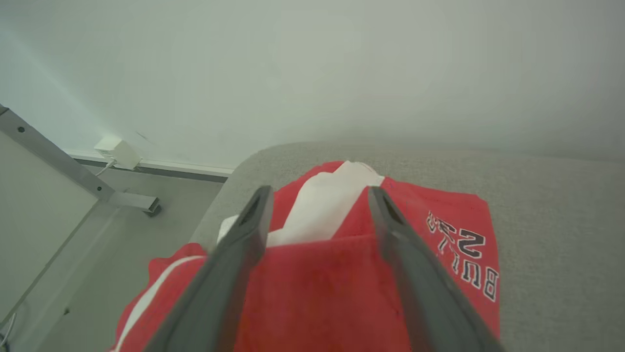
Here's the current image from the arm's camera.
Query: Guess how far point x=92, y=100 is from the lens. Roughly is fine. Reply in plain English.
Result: I'd estimate 52 centimeters.
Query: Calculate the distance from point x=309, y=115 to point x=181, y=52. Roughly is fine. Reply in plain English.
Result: Estimated: 23 centimeters.
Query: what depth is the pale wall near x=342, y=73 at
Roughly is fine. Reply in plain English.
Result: Looks like 36 centimeters.
